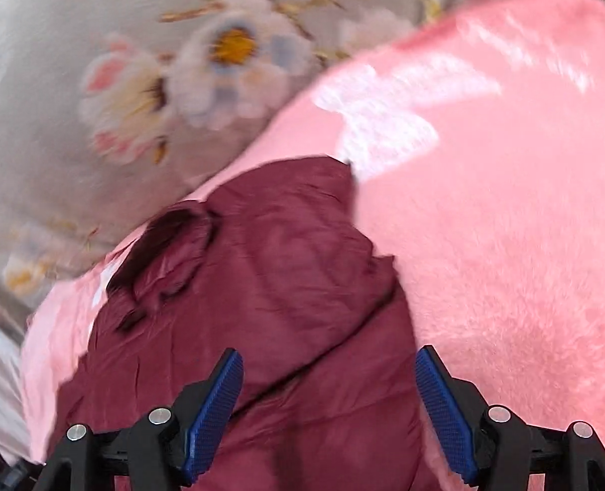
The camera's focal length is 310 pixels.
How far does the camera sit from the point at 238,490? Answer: Approximately 137 mm
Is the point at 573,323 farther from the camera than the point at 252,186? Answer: No
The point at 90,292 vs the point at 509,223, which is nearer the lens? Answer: The point at 509,223
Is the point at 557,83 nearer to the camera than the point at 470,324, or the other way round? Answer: The point at 470,324
